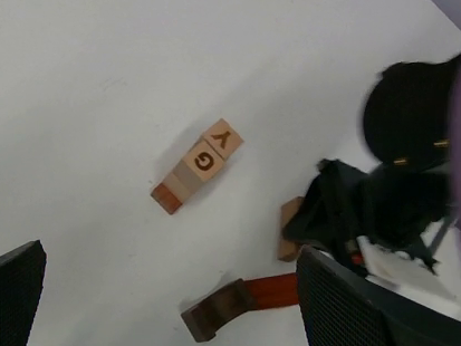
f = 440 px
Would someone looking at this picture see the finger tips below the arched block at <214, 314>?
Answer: No
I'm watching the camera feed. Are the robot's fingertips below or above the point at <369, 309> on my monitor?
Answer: Above
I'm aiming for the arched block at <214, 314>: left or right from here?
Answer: Right
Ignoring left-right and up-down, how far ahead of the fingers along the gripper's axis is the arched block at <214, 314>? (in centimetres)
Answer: 9.2cm
